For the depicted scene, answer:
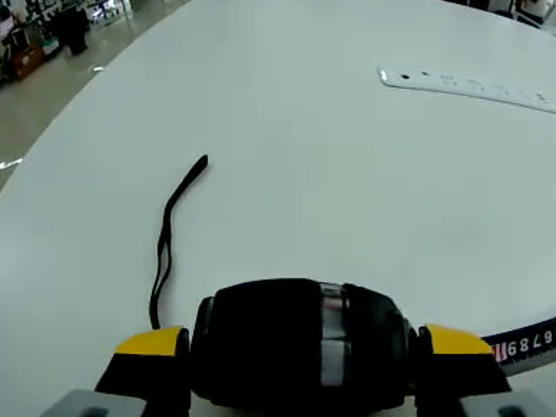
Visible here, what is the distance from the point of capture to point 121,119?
0.989ft

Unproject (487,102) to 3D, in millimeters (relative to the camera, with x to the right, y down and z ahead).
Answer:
(247, -125, 280)

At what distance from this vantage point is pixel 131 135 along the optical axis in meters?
0.280

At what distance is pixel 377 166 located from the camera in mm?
226

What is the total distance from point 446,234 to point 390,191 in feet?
0.172

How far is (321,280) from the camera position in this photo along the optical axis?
174 millimetres

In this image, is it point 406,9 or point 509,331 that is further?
point 406,9

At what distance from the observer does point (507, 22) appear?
56.2cm

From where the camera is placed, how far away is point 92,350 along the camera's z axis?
0.496ft

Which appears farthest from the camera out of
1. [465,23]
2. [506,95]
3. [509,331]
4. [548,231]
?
[465,23]

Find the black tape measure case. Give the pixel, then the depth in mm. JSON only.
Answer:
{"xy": [303, 343], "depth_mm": 76}

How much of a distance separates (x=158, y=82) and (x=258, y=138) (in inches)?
7.71

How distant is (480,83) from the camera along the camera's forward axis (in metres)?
0.309

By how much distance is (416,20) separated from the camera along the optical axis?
47.4cm

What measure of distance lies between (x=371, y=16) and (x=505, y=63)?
10.59 inches

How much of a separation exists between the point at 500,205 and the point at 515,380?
0.450 feet

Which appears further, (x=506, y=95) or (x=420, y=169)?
(x=506, y=95)

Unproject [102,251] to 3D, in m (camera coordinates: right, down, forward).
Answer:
(-0.131, 0.033, 0.197)
